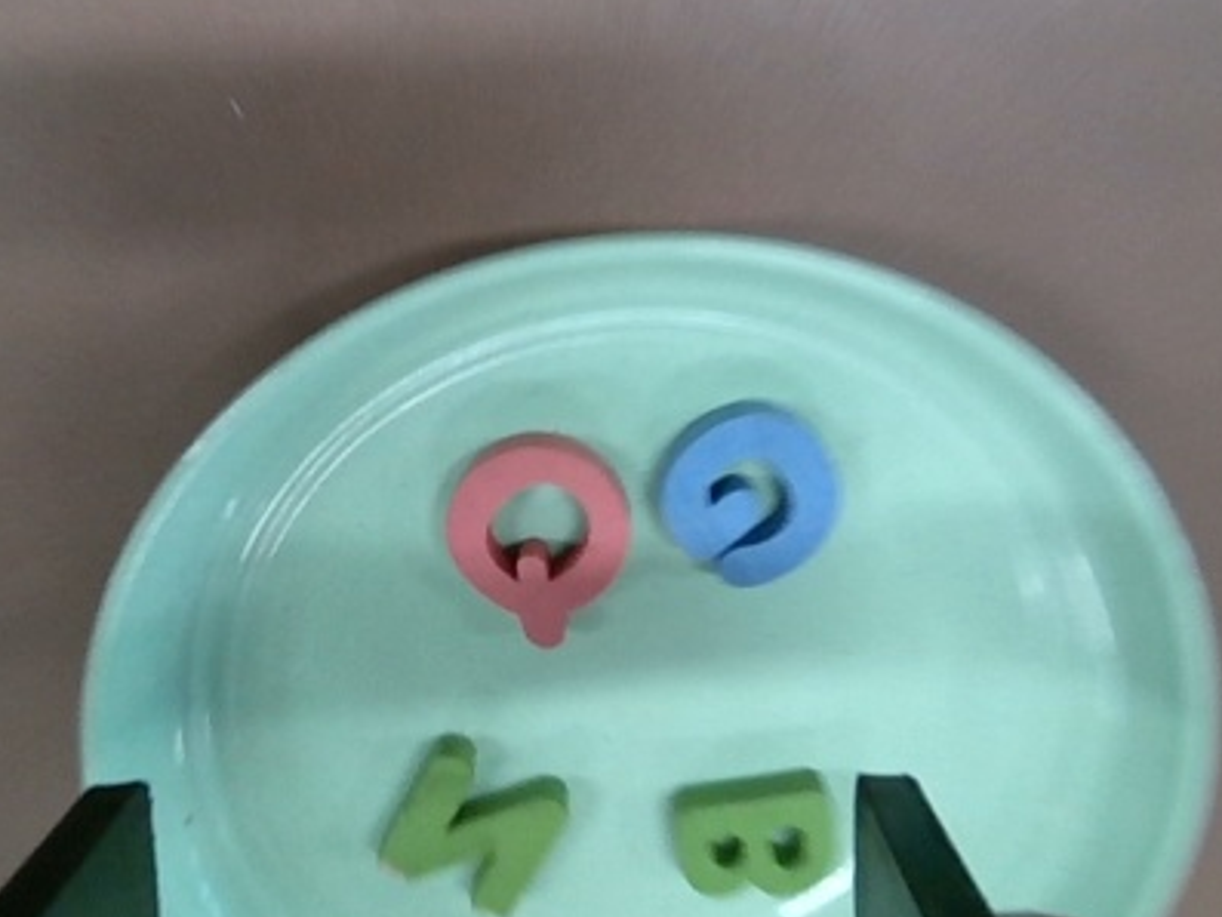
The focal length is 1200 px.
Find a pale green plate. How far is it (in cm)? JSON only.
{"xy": [977, 543], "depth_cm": 21.7}
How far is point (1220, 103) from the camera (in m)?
0.201
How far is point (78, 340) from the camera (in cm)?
20.9
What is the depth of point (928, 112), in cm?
20.1
